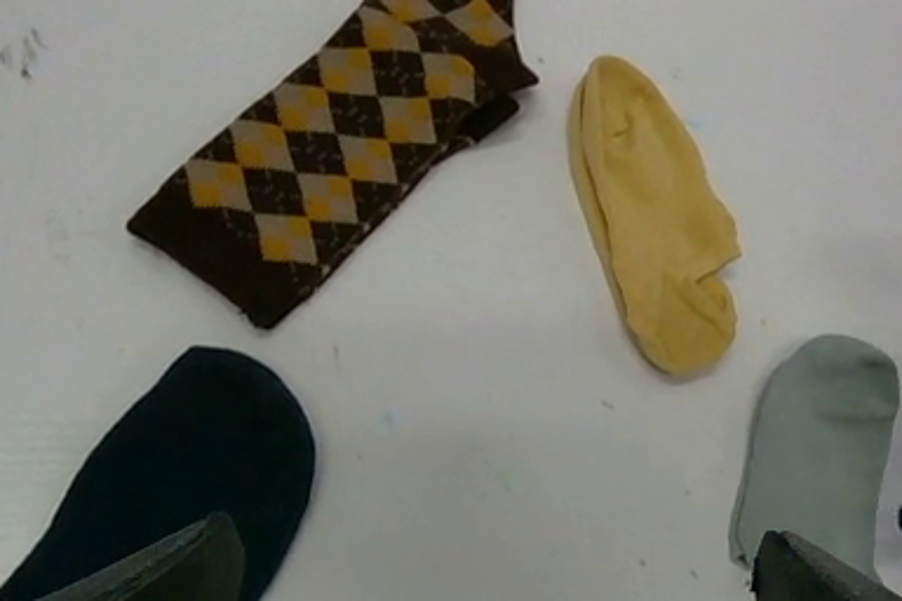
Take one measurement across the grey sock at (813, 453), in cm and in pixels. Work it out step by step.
True size ≈ 7.2 cm
Endpoints: (749, 444), (884, 463)
Size in pixels = √((884 − 749)² + (463 − 444)²) = 136 px
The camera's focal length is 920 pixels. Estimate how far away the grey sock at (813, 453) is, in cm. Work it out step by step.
Distance from the camera = focal length × true size ÷ size in pixels = 920 × 7.2 ÷ 136 = 48.7 cm
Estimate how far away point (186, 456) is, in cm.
35.2
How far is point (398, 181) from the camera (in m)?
0.424
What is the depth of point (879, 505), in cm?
47.0
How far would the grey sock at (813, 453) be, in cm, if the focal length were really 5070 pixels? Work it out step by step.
Distance from the camera = focal length × true size ÷ size in pixels = 5070 × 7.2 ÷ 136 = 268.4 cm
